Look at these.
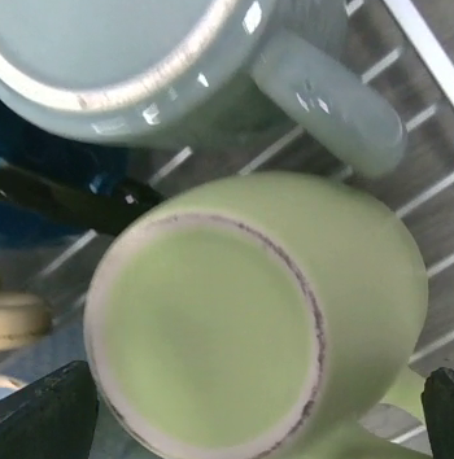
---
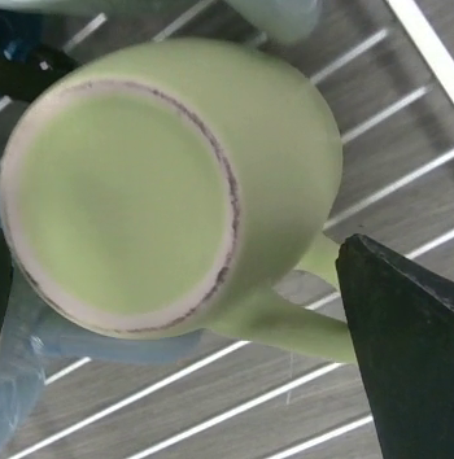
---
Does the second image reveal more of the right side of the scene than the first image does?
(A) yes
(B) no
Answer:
(A) yes
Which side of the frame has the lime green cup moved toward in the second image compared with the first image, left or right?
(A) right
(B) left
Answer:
(B) left
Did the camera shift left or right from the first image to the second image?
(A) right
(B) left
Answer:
(A) right
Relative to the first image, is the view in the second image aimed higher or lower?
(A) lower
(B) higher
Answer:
(A) lower
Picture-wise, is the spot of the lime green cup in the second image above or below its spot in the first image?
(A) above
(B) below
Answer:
(A) above
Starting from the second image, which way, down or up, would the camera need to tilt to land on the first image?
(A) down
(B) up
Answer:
(B) up
